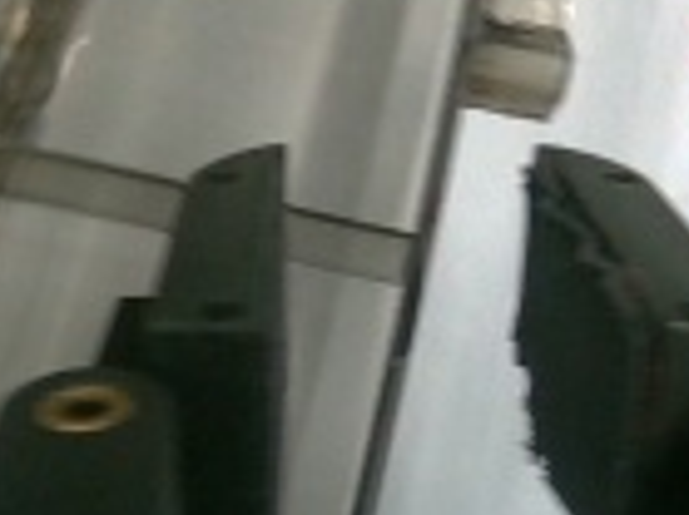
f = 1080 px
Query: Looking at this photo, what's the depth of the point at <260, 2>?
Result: 0.179 meters
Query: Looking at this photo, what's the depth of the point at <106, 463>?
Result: 0.067 meters
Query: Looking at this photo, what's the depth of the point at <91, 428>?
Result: 0.071 meters
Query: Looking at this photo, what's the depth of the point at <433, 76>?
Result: 0.172 meters
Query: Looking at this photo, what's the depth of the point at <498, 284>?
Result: 0.162 meters
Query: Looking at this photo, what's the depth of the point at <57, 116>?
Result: 0.175 meters
